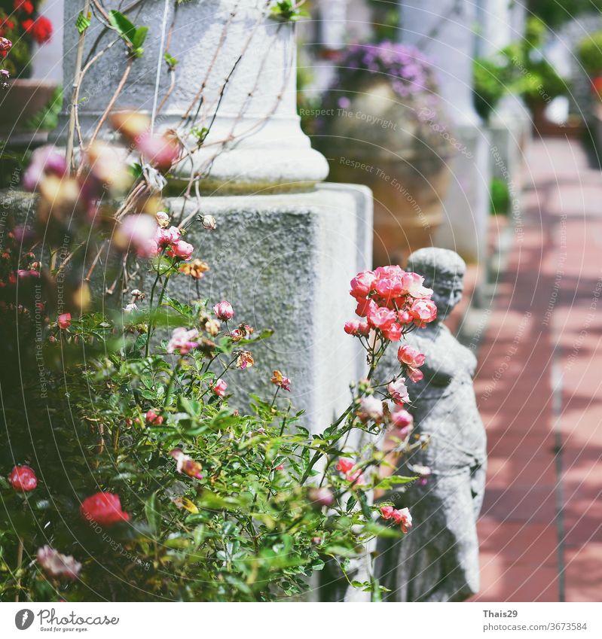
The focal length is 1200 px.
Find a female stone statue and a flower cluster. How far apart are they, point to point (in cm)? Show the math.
Female stone statue: pixel (445, 456), depth: about 235.9 cm
Flower cluster: pixel (389, 66), depth: about 461.0 cm
Offset across the image: about 124.4 cm
Depth offset = 461.0 - 235.9 = 225.1 cm
Distance = sqrt(offset across the image^2 + depth offset^2) = sqrt(124.4^2 + 225.1^2) = 257.2 cm
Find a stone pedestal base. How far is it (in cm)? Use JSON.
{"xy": [288, 287], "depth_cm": 222.6}
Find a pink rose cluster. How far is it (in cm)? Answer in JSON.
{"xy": [390, 302], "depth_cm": 192.2}
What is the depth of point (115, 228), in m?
2.17
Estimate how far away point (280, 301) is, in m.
2.23
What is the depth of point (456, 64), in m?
5.78
